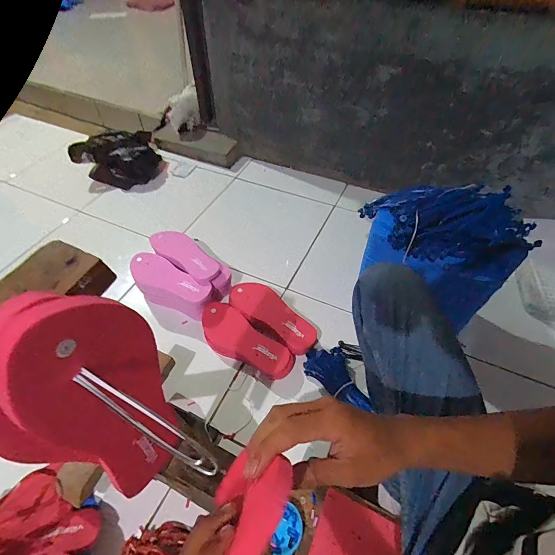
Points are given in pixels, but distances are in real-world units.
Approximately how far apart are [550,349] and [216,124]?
1.257 m

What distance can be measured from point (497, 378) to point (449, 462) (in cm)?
51.2

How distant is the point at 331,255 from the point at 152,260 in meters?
0.458

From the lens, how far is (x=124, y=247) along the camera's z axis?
103.4 centimetres

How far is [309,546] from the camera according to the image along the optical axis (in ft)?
1.626

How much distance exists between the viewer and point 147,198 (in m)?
1.206

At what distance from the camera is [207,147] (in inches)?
49.75

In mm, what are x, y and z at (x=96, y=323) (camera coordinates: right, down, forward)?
(-117, 30, 212)

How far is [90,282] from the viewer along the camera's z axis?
0.236 meters

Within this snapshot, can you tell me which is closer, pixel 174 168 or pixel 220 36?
pixel 220 36

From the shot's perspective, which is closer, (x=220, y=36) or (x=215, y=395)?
(x=215, y=395)

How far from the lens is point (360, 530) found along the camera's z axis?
500 mm

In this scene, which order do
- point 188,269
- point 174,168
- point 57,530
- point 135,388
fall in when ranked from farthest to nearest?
1. point 174,168
2. point 188,269
3. point 57,530
4. point 135,388

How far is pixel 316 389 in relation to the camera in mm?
722

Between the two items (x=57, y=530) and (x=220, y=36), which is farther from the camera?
(x=220, y=36)

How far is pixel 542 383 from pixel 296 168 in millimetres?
978

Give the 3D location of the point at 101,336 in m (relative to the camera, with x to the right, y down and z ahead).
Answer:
(-0.116, 0.039, 0.218)

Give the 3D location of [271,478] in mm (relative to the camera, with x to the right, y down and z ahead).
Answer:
(-5, 145, 238)

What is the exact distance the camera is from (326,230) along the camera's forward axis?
0.814 m

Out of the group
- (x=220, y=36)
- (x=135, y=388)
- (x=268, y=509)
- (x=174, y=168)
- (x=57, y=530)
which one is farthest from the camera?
(x=174, y=168)

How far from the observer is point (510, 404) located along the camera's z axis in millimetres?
706

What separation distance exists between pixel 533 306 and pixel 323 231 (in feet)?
1.782

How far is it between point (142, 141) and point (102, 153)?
15.6 cm
